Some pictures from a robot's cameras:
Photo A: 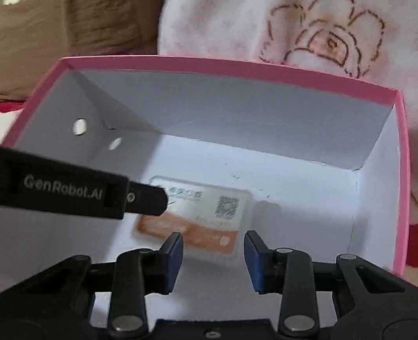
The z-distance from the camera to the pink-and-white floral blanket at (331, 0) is 17.8 cm.
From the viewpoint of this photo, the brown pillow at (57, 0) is 27.3 cm away.
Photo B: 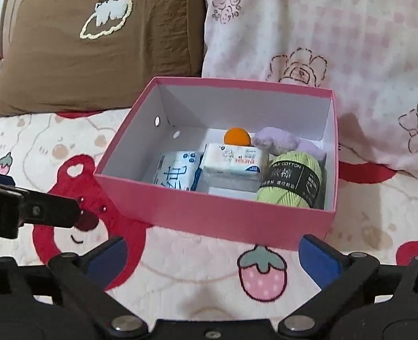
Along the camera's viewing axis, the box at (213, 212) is 32.7 cm out.
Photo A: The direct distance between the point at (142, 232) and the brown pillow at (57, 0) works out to 28.9 cm.
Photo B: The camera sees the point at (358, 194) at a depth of 39.3 cm.
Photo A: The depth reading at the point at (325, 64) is 20.5 cm.
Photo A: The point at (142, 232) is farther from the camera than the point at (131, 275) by 14.4 cm.
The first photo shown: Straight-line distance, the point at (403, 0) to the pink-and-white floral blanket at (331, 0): 5.6 cm.
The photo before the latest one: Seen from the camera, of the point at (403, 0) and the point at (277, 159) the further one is the point at (277, 159).
